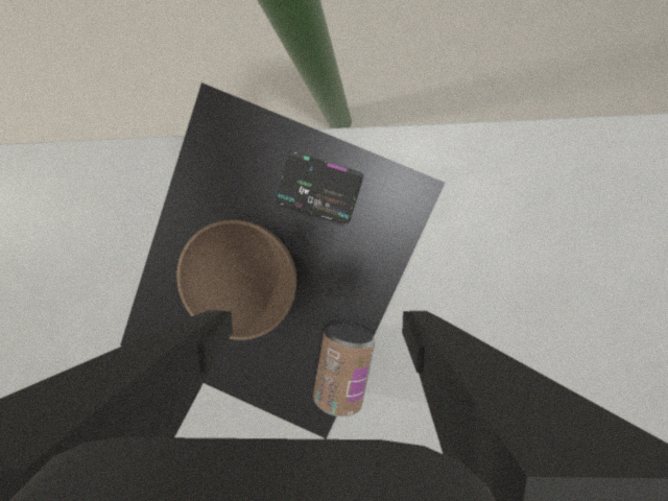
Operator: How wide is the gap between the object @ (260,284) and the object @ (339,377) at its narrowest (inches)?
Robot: 2.4
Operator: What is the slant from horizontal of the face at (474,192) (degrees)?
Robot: 0
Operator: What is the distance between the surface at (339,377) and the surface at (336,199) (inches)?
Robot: 9.3
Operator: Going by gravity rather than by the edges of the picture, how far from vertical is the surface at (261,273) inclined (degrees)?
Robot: 90
